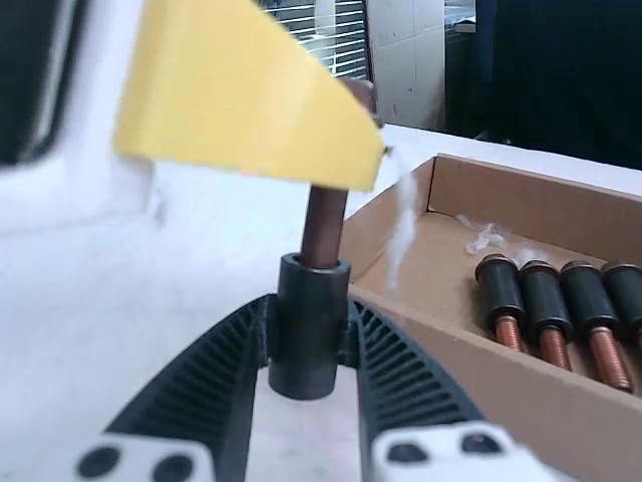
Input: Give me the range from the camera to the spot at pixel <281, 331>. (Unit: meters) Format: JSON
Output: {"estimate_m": 0.121}
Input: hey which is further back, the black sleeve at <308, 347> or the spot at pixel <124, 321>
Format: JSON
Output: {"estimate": "spot at pixel <124, 321>"}
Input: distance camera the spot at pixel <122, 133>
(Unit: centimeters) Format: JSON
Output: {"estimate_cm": 5.1}
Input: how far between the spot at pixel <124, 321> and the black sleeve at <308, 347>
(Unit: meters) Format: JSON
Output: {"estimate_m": 0.140}
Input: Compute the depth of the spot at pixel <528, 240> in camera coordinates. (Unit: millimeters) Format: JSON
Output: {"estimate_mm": 273}
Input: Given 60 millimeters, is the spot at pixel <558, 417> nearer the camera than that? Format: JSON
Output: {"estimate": false}
